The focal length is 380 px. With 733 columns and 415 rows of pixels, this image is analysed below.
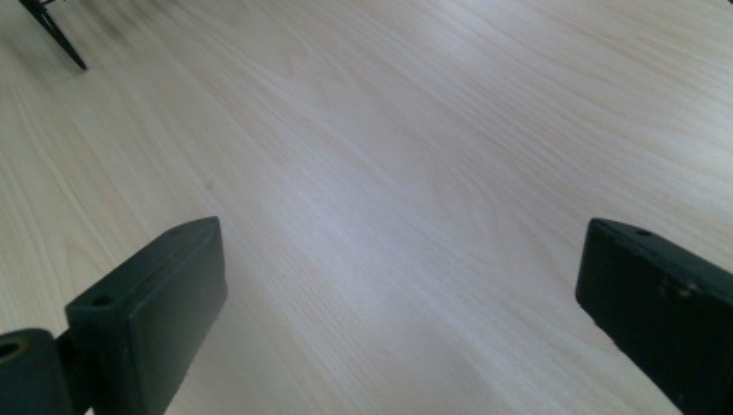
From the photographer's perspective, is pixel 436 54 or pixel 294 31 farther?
pixel 294 31

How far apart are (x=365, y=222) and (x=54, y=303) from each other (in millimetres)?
168

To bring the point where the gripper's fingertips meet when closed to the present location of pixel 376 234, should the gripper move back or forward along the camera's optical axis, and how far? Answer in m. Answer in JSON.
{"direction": "forward", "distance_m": 0.086}

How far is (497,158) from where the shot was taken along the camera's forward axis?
0.700 feet

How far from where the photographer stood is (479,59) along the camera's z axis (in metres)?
0.25

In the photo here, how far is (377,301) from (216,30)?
24.0 centimetres

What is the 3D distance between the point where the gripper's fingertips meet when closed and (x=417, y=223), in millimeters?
88

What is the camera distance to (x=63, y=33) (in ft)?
0.89

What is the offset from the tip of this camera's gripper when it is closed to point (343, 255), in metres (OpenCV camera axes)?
(-0.021, 0.018, 0.082)

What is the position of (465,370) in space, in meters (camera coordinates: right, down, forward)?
(0.044, 0.072, 0.165)

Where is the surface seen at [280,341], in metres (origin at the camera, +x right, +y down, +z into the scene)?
(-0.040, 0.063, 0.177)

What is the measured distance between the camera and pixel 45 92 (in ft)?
0.88

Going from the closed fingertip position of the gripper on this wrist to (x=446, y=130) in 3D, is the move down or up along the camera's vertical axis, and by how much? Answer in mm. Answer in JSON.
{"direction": "up", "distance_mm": 52}

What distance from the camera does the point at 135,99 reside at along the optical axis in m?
0.26

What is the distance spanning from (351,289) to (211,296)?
10.5 centimetres

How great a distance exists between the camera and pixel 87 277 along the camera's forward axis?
7.86 inches

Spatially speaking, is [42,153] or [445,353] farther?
[42,153]

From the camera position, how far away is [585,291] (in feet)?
0.30

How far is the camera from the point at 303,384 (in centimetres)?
16.8

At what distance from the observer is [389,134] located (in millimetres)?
227

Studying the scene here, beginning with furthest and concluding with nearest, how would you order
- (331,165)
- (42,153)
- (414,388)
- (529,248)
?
(42,153), (331,165), (529,248), (414,388)

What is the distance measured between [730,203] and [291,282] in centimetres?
22.6

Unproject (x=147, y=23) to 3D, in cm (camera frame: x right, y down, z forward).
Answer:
(-17.3, -14.6, 29.6)

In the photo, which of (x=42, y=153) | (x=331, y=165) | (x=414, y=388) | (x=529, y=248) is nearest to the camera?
(x=414, y=388)

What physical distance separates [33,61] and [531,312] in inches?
15.11

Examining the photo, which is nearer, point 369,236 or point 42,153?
point 369,236
